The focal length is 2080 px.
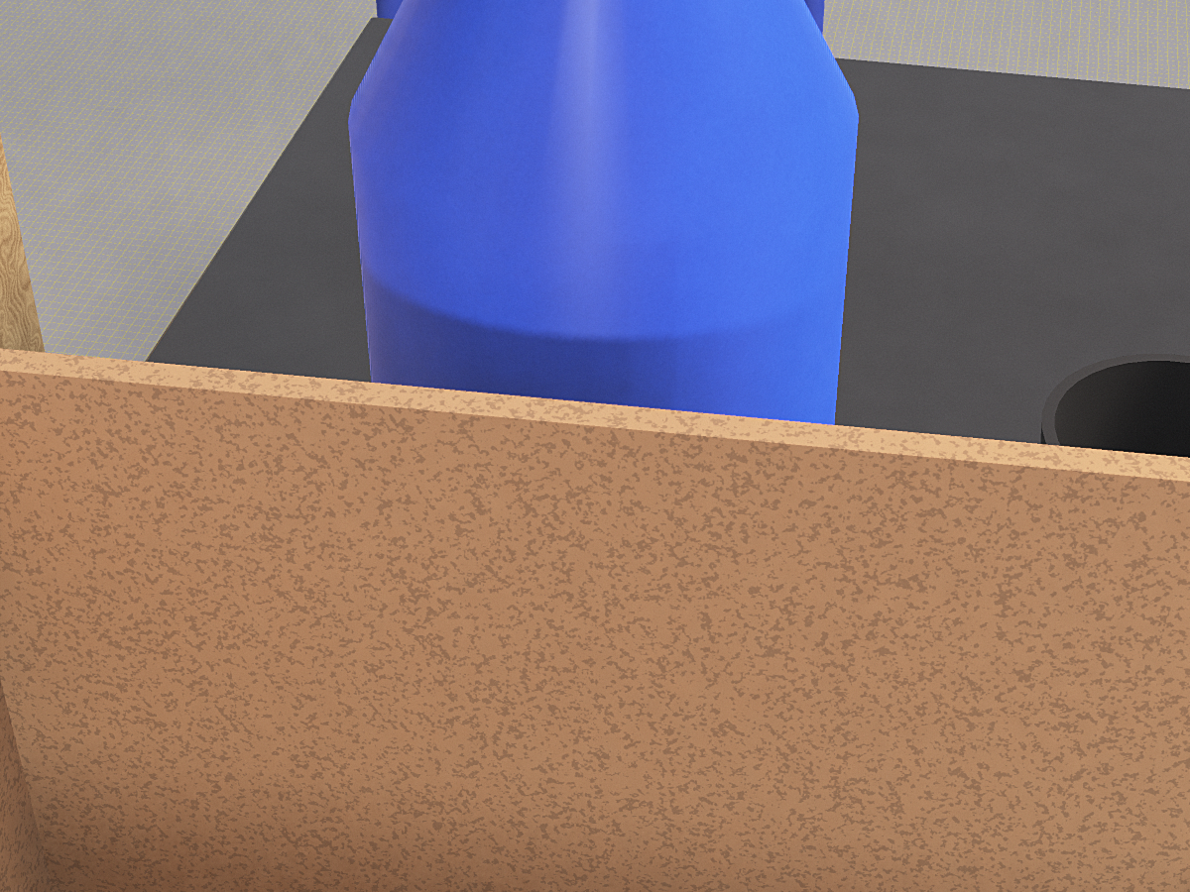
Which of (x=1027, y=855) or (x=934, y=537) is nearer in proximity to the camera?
(x=934, y=537)

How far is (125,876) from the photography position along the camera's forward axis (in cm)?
39.2

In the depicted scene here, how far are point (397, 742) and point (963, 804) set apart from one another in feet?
0.315

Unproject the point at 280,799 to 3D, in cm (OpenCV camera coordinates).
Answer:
(-5.6, 6.3, 37.1)

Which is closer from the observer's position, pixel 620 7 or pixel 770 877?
pixel 620 7

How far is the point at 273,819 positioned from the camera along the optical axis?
37.5cm

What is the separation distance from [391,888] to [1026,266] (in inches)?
17.34

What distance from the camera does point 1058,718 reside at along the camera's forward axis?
32.9 cm

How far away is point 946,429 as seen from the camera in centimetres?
67.2

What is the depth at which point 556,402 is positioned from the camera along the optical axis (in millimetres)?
314

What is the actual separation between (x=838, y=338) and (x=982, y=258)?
393mm

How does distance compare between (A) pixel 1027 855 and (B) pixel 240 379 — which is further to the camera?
(A) pixel 1027 855

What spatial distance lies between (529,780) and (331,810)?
0.039m

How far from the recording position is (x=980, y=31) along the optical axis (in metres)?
2.996

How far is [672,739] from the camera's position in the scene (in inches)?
13.63

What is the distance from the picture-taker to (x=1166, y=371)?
1.659 feet

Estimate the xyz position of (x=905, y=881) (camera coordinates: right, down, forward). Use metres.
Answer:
(0.053, 0.075, 0.358)

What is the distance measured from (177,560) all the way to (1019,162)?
539mm

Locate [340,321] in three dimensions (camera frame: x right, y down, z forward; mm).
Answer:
(-88, -43, 724)

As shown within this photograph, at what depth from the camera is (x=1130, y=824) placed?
0.341 m
